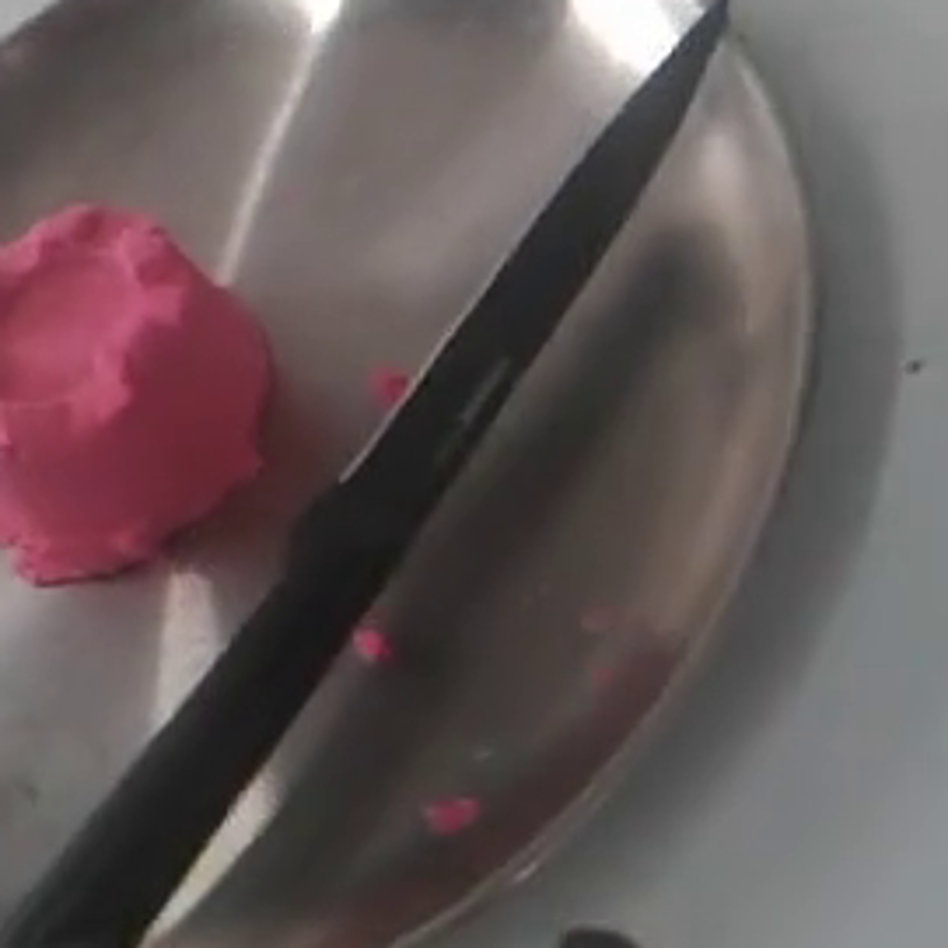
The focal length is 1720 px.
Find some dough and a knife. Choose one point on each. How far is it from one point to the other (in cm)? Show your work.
Dough: pixel (96, 390), depth ≈ 32.6 cm
Knife: pixel (372, 547), depth ≈ 30.7 cm
Gap across the image ≈ 6.0 cm
Depth gap = 32.6 − 30.7 = 1.9 cm
Total distance = √(gap across the image² + depth gap²) = √(6.0² + 1.9²) = 6.3 cm
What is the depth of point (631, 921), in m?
0.278
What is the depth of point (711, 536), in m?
0.297
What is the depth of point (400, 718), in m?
0.306
